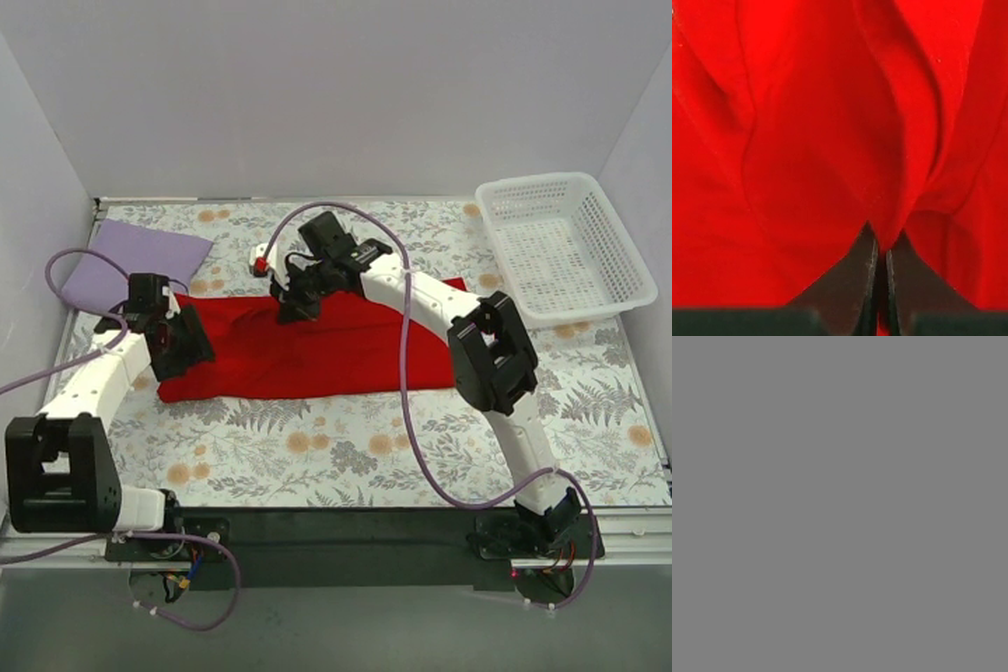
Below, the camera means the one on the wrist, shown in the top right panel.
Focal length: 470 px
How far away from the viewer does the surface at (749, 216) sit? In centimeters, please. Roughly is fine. 23cm
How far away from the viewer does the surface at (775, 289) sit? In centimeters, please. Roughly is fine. 23cm
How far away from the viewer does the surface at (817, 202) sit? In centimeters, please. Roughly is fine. 21cm
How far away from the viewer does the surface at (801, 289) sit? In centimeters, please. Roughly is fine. 22cm
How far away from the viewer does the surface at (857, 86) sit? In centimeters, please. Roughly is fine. 20cm
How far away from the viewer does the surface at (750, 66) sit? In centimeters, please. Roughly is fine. 22cm
